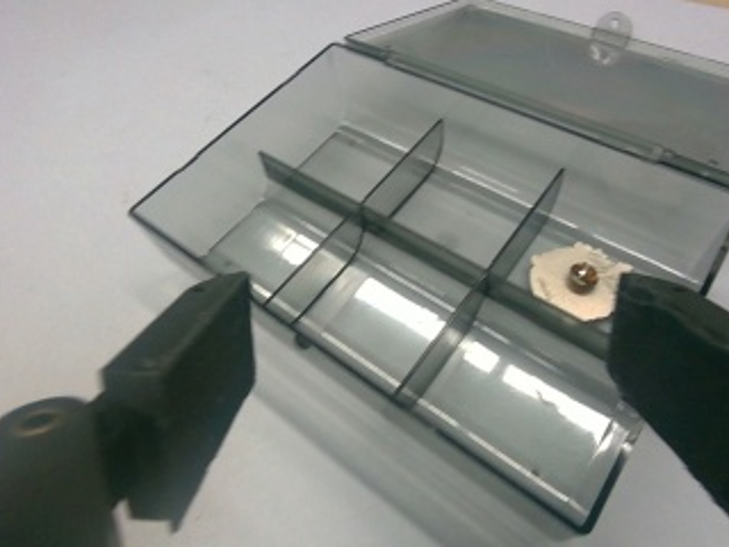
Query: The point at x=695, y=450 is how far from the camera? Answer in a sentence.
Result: That's 7.2cm.
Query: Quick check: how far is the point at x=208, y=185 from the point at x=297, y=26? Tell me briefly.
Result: About 17.6cm, straight-line.
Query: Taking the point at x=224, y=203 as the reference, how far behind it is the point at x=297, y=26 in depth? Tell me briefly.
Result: 10.6cm more distance.
